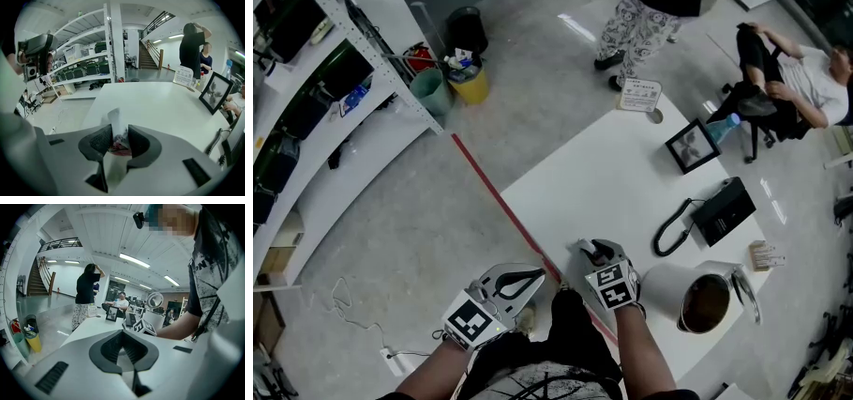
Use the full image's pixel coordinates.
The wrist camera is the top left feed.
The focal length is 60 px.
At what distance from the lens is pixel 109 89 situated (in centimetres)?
25.5

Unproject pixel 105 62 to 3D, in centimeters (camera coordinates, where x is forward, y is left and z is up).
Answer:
(107.8, 35.0, 70.0)

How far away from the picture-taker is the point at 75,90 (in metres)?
1.657

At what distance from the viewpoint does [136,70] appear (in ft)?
9.470

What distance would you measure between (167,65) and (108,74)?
4.634 metres

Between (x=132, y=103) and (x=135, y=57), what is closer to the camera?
(x=132, y=103)

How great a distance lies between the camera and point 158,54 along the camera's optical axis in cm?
288.7

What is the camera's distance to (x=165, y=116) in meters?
0.126

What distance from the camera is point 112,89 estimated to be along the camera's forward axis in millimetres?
259

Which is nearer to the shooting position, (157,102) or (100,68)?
(157,102)

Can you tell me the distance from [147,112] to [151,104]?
0.118 ft

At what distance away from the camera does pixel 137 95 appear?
0.692 ft

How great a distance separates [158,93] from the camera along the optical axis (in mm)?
207

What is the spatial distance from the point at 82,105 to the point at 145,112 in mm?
1631

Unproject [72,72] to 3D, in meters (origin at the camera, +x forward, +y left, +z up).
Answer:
(1.060, 1.159, 0.567)

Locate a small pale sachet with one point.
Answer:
(113,117)

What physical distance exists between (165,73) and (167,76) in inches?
21.33

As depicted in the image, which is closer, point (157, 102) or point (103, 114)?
point (103, 114)
